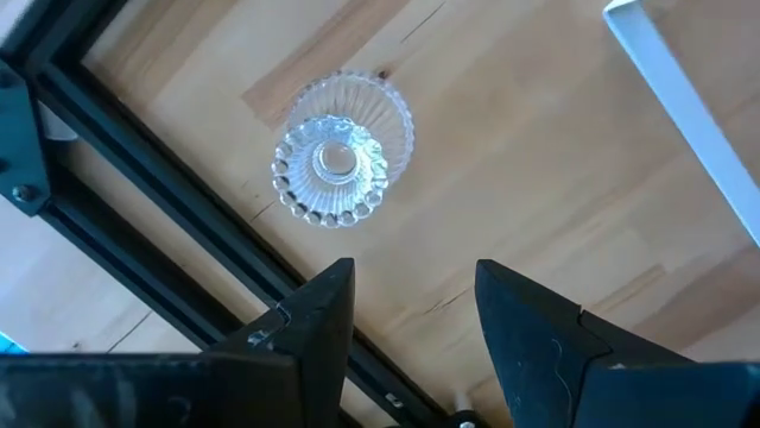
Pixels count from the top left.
Query: How far must the jaws travel forward to reach the level of the black frame rail at column 194, row 202? A rough figure will do. Tell me briefly.
Result: Approximately 11 cm.
Query: How much left-right adjustment before the fingers are lined up with the black frame rail at column 194, row 202? A rough figure will do. Tell me briefly.
Result: Looks like 12 cm left.
